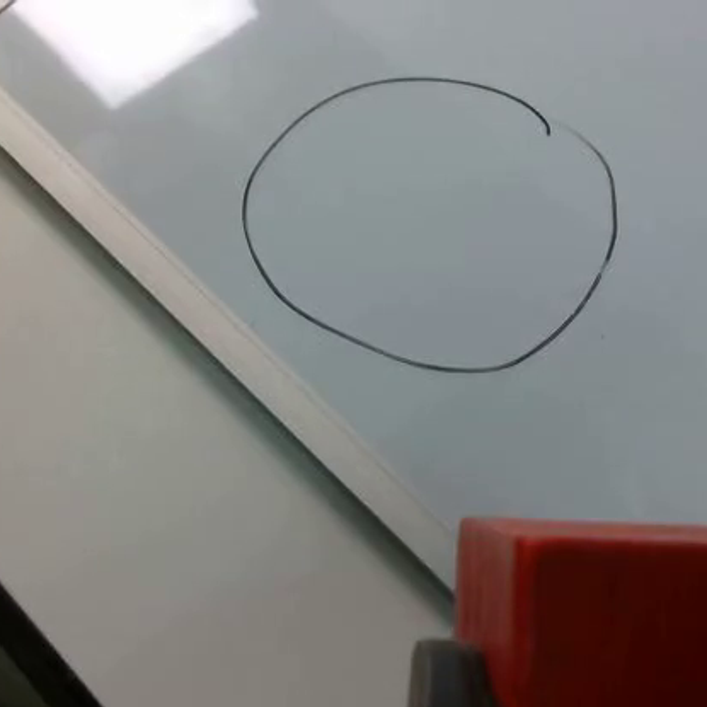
> Judging sizes from this photo as if everything were the same distance away, would you overestimate or underestimate the size of the circle near column 430, row 224 relative to the red cube near column 660, row 666?
underestimate
> Which of the circle near column 430, row 224 or the red cube near column 660, row 666 leaves more empty space between itself and the top of the image?
the red cube
